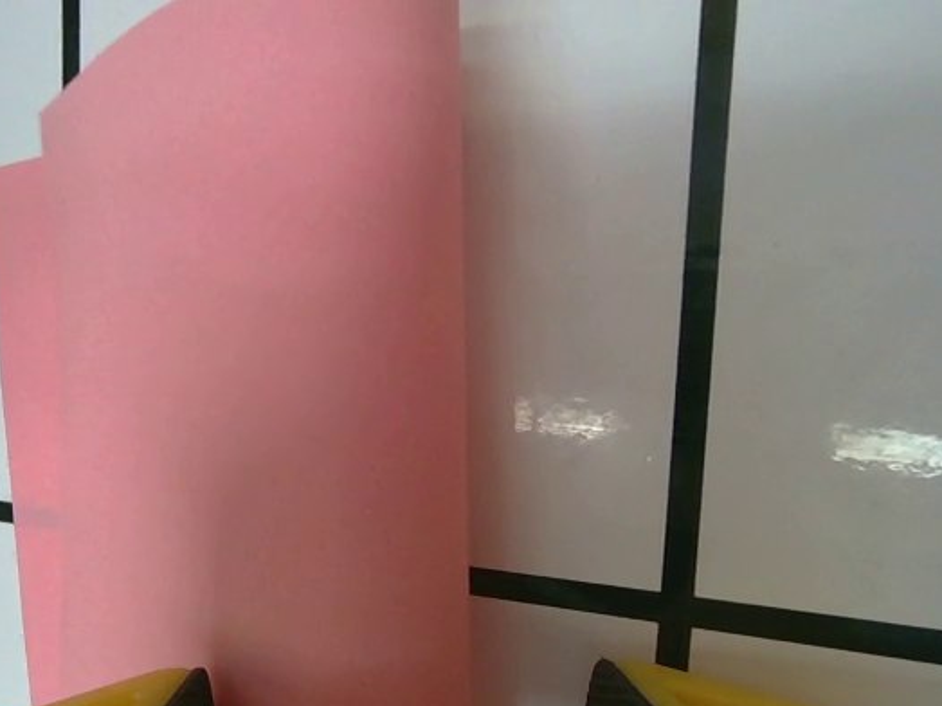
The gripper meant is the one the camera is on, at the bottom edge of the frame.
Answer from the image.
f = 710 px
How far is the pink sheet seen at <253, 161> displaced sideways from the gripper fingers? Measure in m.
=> left 0.018 m
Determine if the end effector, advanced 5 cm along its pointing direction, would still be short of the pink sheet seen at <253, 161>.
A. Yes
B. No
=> B.
